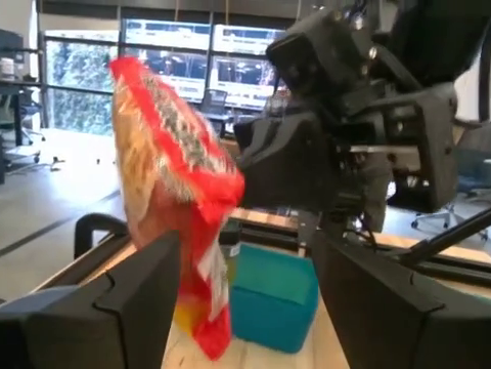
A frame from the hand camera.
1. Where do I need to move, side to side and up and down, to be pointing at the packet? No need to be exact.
left 3 cm / up 1 cm
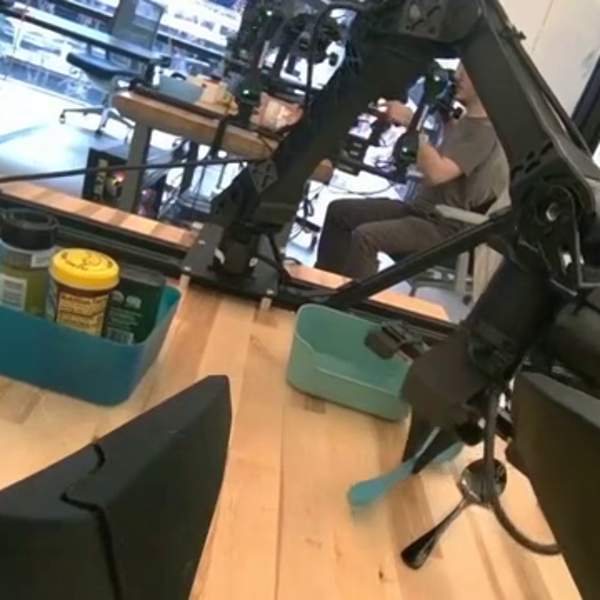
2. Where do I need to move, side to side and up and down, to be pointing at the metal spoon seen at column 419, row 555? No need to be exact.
right 6 cm / down 26 cm
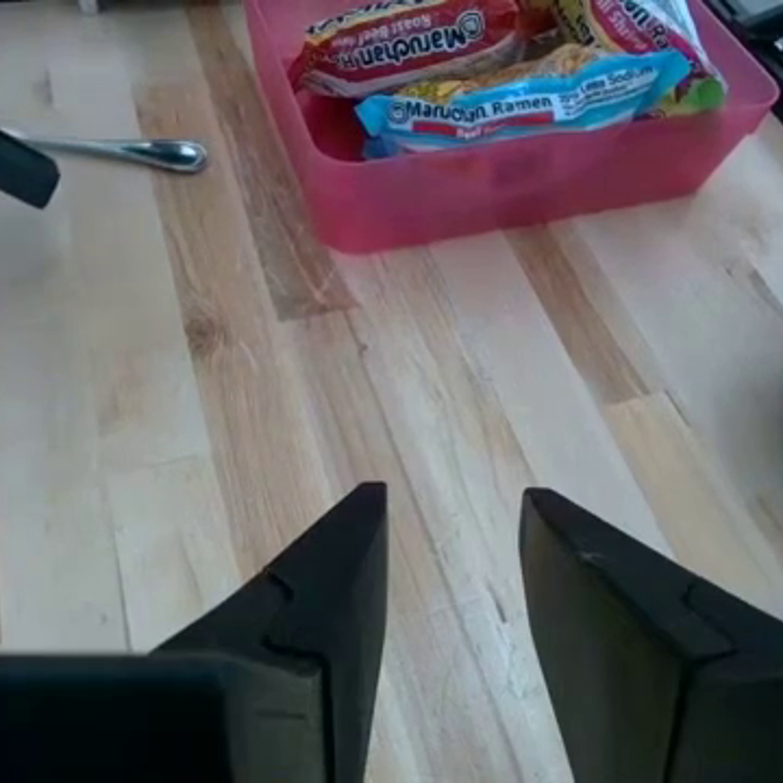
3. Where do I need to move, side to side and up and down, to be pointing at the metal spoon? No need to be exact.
left 13 cm / up 4 cm
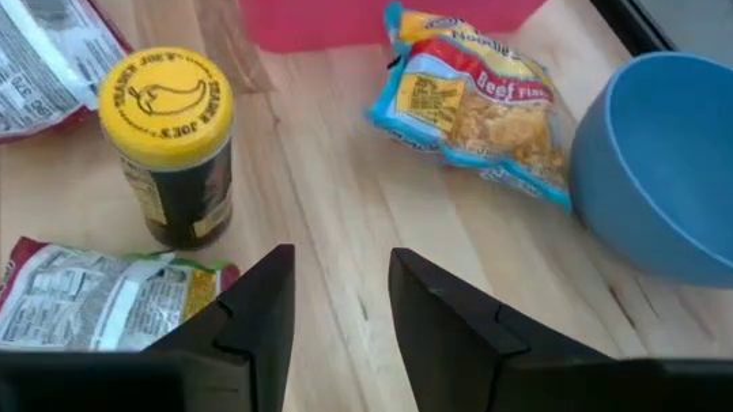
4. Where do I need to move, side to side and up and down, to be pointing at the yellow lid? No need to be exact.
left 6 cm / up 3 cm
